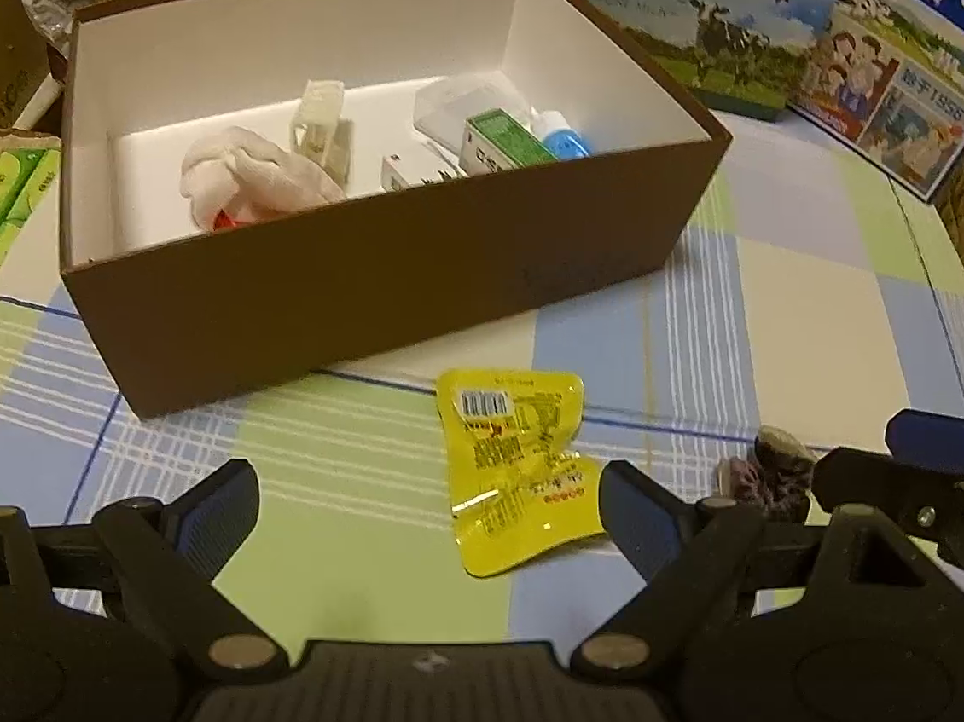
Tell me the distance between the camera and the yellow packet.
~29.0 centimetres

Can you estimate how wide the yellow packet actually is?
~7.1 centimetres

